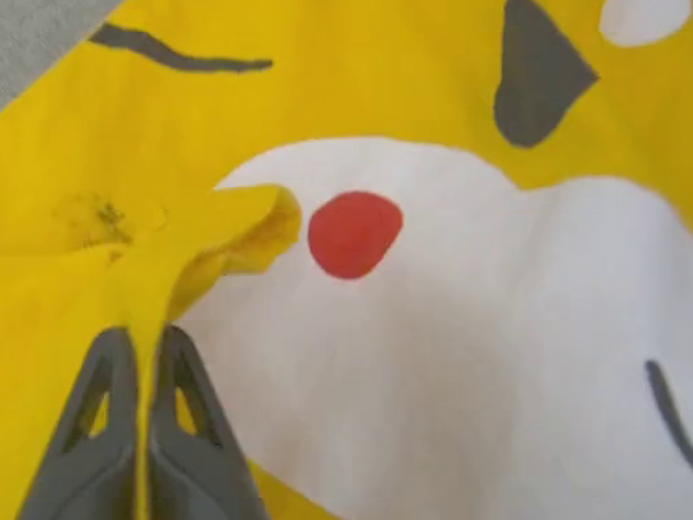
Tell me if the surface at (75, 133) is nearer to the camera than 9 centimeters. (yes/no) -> No.
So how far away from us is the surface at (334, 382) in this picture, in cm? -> 13.7 centimeters.
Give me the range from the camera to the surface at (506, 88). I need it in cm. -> 16.8 centimeters.
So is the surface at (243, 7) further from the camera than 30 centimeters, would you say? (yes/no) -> No.
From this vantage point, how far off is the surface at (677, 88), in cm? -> 17.0 centimeters.
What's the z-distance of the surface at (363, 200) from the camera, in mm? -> 156 millimeters.
